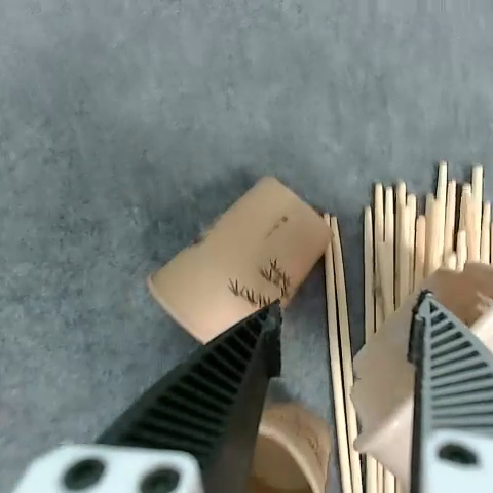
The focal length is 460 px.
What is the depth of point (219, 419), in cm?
9.0
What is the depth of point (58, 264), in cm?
32.4
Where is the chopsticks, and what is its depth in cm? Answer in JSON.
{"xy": [417, 227], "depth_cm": 27.3}
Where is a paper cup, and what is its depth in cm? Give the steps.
Location: (236, 257)
Edge pixels: (179, 324), (312, 207)
Apparent span = √((312 - 179)² + (324 - 207)²) = 177 px
Physical span ≈ 8.8 cm
Depth = focal length · physical span / apparent span = 460 · 8.8 / 177 = 22.9 cm
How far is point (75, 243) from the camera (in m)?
0.323
